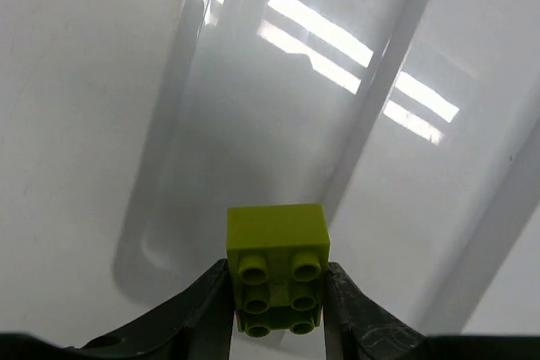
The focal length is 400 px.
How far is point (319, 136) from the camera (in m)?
0.182
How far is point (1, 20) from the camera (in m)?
0.164
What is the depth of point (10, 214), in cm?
19.2
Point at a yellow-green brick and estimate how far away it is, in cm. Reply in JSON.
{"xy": [276, 243], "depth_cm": 12.2}
